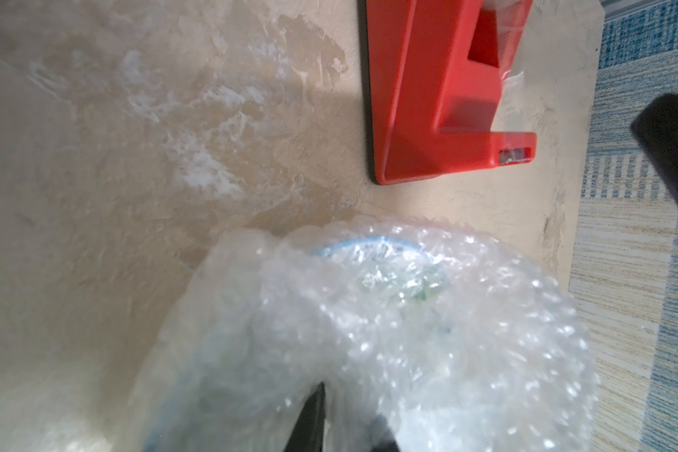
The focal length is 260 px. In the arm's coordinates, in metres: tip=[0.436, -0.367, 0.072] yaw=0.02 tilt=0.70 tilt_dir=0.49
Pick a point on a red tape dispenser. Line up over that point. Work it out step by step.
Red tape dispenser: pixel (440, 49)
Going straight down, the gripper lands at: (290, 320)
Gap right in the picture ≈ 0.050 m
Gap up in the picture ≈ 0.115 m
Picture right, in the arm's axes = (cos(yaw), sin(yaw)) = (cos(0.02), sin(0.02)) = (1.000, 0.020)
Picture up, in the arm's axes = (-sin(yaw), cos(yaw)) = (-0.020, 1.000)
Move = gap right × picture right + gap up × picture up = 0.050 × (1.000, 0.020) + 0.115 × (-0.020, 1.000) = (0.048, 0.116) m
Goal = tip + move = (0.436, -0.367) + (0.048, 0.116) = (0.484, -0.251) m
Length of the move = √(0.048² + 0.116²) = 0.126 m
Lined up already (within 0.02 m)? 0.126 ≥ 0.02, so no
